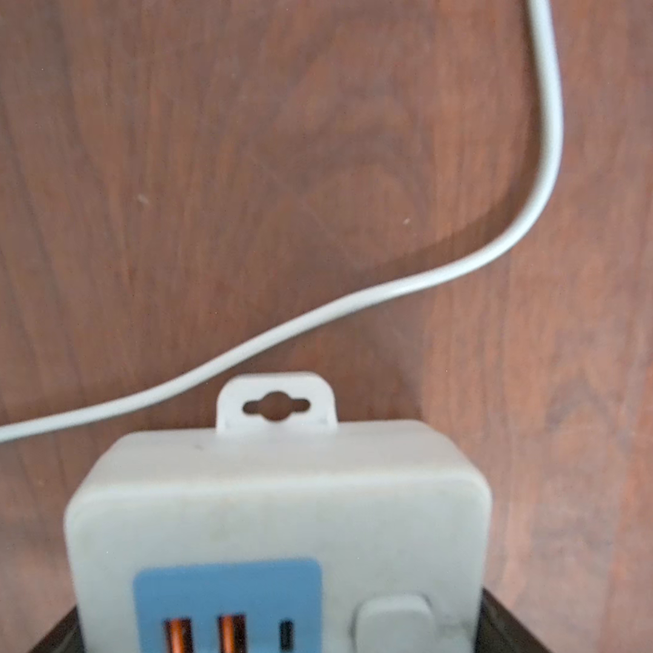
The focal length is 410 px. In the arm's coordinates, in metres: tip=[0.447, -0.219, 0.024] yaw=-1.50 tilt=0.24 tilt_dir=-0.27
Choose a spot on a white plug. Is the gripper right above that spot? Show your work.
White plug: pixel (278, 552)
Going straight down, the gripper lands at: (291, 596)
Offset right in the picture ≈ -0.004 m
Offset up in the picture ≈ 0.029 m
Picture right, in the arm's axes = (cos(yaw), sin(yaw)) = (cos(-1.50), sin(-1.50)) = (0.071, -0.997)
Picture up, in the arm's axes = (-sin(yaw), cos(yaw)) = (0.997, 0.071)
Move = offset right × picture right + offset up × picture up = -0.004 × (0.071, -0.997) + 0.029 × (0.997, 0.071) = (0.029, 0.006) m
Target = tip + move = (0.447, -0.219) + (0.029, 0.006) = (0.476, -0.213) m
Length of the move = √(0.029² + 0.006²) = 0.030 m
Lined up (within 0.02 m)? 0.030 ≥ 0.02, so no
